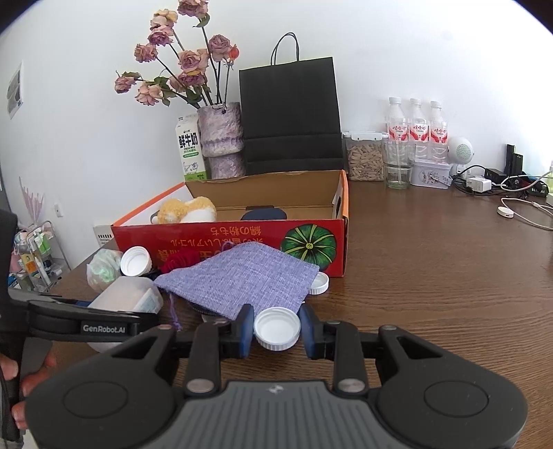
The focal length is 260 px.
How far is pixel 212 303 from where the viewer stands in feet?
0.644

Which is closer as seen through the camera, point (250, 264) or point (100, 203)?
point (250, 264)

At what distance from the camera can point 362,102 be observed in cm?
61.1

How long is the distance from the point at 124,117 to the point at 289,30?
697mm

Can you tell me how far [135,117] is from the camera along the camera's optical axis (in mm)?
786

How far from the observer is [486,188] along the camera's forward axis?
49.0cm

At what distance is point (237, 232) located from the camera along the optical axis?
278 mm

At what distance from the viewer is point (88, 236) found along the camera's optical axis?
1189mm

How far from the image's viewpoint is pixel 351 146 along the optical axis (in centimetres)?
58.9

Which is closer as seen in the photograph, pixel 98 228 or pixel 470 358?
pixel 470 358

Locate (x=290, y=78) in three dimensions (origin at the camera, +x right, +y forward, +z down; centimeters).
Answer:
(3.3, 54.3, -43.1)

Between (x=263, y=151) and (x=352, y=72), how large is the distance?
1.147ft

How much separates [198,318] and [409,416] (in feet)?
0.779

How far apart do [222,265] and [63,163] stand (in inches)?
56.26

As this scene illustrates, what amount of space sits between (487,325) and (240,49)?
2.822ft

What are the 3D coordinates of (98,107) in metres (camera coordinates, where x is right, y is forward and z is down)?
(-0.780, 0.789, -0.620)

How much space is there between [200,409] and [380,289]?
0.246 meters

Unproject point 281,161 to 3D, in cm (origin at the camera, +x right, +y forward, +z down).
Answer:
(1.1, 64.9, -23.0)

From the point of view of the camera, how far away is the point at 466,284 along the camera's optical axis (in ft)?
0.778

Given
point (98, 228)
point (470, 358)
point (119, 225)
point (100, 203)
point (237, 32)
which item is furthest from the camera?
point (98, 228)

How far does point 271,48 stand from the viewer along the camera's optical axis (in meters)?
0.583

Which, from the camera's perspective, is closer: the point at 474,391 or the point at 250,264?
the point at 474,391

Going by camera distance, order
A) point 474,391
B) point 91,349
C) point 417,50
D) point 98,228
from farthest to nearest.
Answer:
point 98,228, point 417,50, point 91,349, point 474,391
